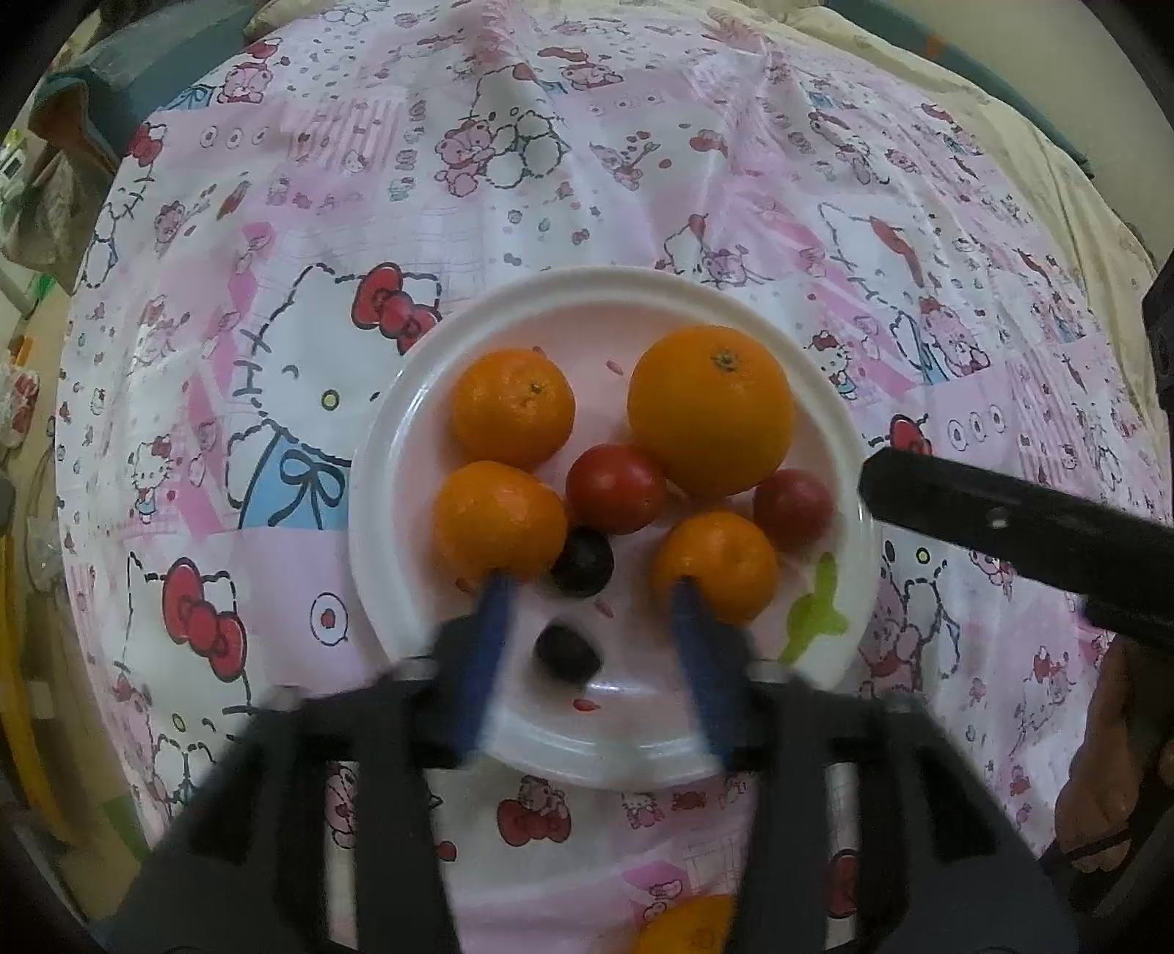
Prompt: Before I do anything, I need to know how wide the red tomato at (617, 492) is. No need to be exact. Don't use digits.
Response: three centimetres

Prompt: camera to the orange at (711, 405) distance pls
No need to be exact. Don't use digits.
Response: fourteen centimetres

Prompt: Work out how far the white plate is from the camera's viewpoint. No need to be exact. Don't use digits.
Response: eighteen centimetres

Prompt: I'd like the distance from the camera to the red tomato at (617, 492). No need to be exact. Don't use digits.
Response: fourteen centimetres

